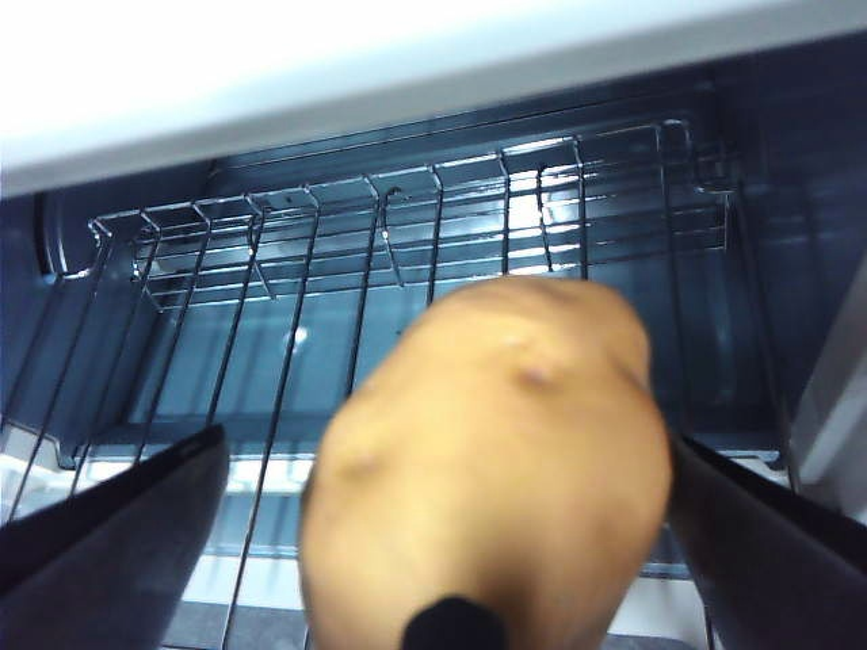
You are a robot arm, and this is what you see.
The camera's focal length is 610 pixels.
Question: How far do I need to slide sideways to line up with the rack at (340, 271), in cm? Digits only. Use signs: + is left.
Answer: 4.9

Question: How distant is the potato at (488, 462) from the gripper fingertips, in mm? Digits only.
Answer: 51

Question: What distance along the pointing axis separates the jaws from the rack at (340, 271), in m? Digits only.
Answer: 0.166

